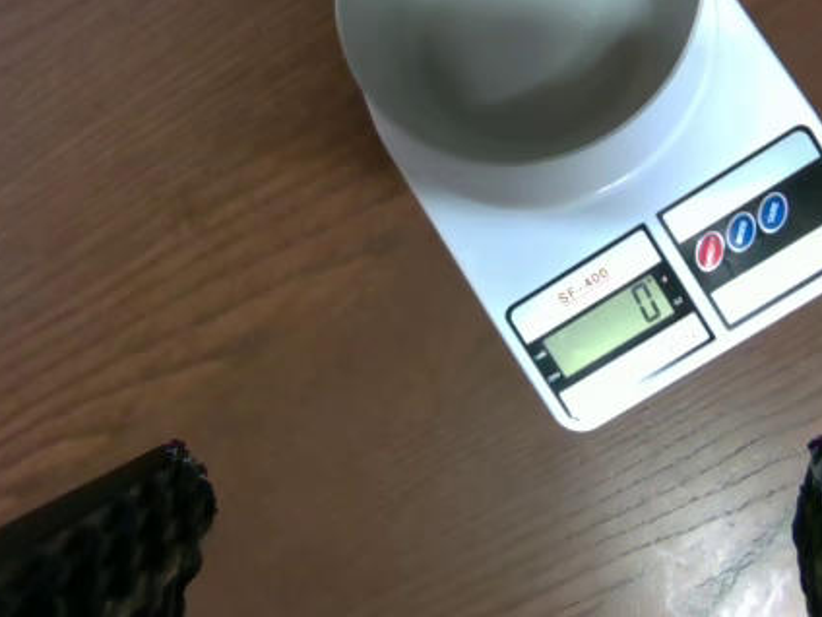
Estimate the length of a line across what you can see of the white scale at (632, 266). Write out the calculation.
Physical span: about 15.1 cm
Edges: (467, 280), (794, 82)
Apparent span = sqrt((794 - 467)^2 + (280 - 82)^2) = 382 px
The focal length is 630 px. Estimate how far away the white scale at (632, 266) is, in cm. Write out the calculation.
Distance = focal length * physical span / apparent span = 630 * 15.1 / 382 = 24.9 cm
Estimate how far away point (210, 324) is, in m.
0.30
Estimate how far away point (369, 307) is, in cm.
29.0
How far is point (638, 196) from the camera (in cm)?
25.3
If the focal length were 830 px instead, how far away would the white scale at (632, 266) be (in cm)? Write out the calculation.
Distance = focal length * physical span / apparent span = 830 * 15.1 / 382 = 32.8 cm
